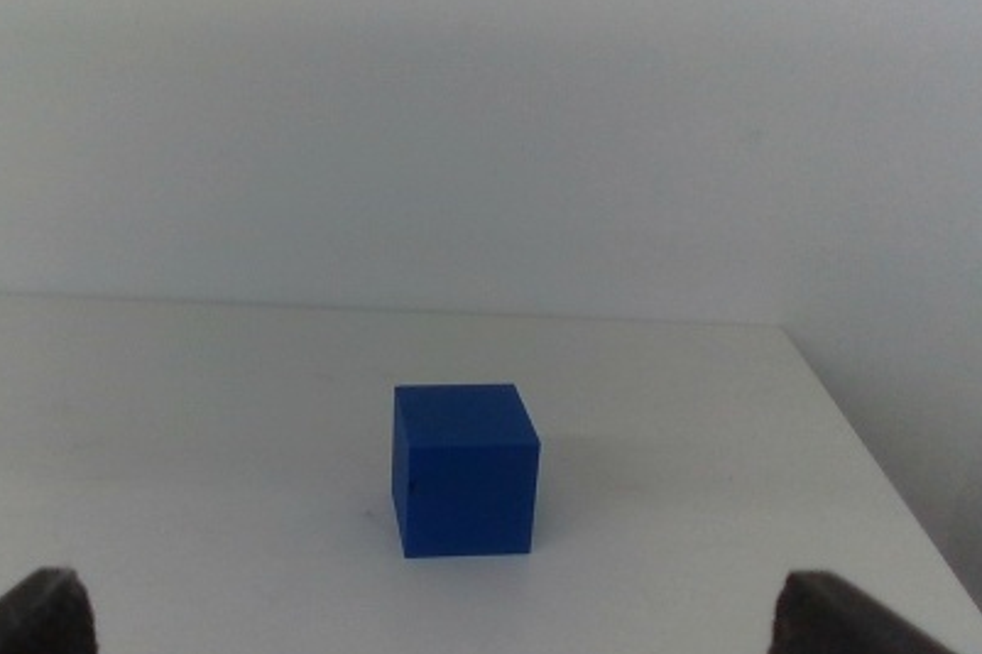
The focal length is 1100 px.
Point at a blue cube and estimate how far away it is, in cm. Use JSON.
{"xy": [464, 447], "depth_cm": 41.0}
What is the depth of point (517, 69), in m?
0.605
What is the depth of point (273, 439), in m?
0.518
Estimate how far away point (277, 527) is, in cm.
45.0
